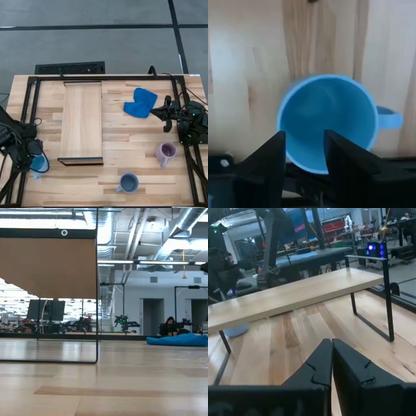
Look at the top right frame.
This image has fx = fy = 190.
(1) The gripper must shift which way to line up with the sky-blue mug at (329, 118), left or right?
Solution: right
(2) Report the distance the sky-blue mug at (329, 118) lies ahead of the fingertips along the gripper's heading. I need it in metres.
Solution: approx. 0.129 m
